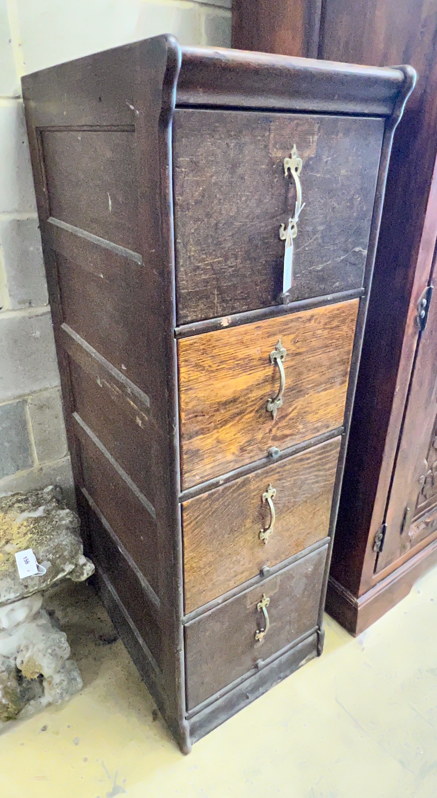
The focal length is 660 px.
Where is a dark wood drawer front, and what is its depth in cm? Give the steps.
Position in the image: (264, 200)
Opposite edges: (176, 274), (383, 122)
Apparent size = sqrt((383 - 176)**2 + (274 - 122)**2) = 257 px
Physical size ~ 39.3 cm
Depth = focal length * physical size / apparent size = 660 * 39.3 / 257 = 100.9 cm
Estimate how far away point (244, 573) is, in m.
1.32
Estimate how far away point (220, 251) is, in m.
0.99
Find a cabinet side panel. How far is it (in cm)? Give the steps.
Position in the image: (119, 329)
Opposite edges: (100, 56), (186, 745)
Apparent size = sqrt((186 - 100)**2 + (745 - 56)**2) = 694 px
Physical size ~ 124.3 cm
Depth = focal length * physical size / apparent size = 660 * 124.3 / 694 = 118.2 cm
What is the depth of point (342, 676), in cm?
160.4
